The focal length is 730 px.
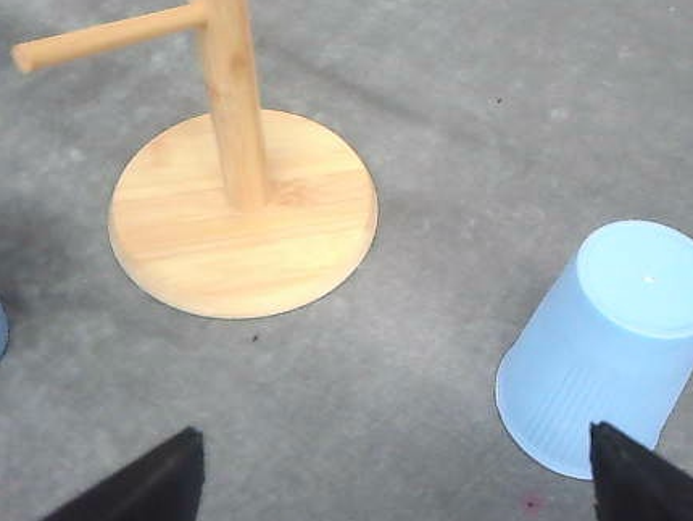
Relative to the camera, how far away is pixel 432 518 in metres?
0.327

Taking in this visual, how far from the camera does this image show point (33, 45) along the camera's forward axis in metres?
0.259

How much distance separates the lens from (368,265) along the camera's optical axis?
41.1 centimetres

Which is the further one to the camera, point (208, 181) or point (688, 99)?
point (688, 99)

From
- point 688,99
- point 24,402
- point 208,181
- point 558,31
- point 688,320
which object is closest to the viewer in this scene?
point 688,320

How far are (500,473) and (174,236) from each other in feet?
0.695

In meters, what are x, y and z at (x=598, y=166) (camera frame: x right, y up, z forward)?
(0.162, 0.060, 0.460)

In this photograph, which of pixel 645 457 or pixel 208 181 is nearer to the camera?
pixel 645 457

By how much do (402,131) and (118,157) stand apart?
17.7 cm

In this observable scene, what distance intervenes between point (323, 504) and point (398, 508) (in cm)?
3.5

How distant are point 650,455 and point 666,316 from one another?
17.3cm

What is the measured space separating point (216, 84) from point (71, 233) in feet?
0.453

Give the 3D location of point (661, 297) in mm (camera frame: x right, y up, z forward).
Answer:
(120, -14, 271)

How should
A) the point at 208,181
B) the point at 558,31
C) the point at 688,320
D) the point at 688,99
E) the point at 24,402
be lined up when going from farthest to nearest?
the point at 558,31 → the point at 688,99 → the point at 208,181 → the point at 24,402 → the point at 688,320

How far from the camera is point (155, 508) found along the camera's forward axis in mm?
104

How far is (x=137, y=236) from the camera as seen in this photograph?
406 mm

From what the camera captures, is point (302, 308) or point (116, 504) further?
point (302, 308)

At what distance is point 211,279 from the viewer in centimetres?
39.2

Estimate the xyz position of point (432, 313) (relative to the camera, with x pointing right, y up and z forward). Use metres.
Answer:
(0.047, -0.029, 0.392)

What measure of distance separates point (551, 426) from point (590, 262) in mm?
85

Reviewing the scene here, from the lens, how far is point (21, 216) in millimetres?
427

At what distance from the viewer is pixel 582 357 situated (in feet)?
0.936

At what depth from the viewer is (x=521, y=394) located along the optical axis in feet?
1.093
